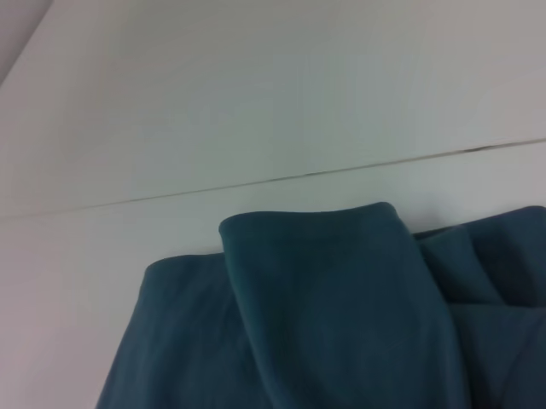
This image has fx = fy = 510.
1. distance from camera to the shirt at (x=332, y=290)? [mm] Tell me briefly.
Looking through the camera, the shirt at (x=332, y=290) is about 248 mm away.
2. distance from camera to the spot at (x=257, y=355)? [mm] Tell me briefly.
Looking through the camera, the spot at (x=257, y=355) is about 234 mm away.
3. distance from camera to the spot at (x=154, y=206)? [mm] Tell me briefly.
Looking through the camera, the spot at (x=154, y=206) is about 437 mm away.
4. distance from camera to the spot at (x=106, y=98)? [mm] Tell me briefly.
Looking through the camera, the spot at (x=106, y=98) is about 593 mm away.
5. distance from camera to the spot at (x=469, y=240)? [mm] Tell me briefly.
Looking through the camera, the spot at (x=469, y=240) is about 249 mm away.
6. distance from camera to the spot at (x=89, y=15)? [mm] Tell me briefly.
Looking through the camera, the spot at (x=89, y=15) is about 772 mm away.
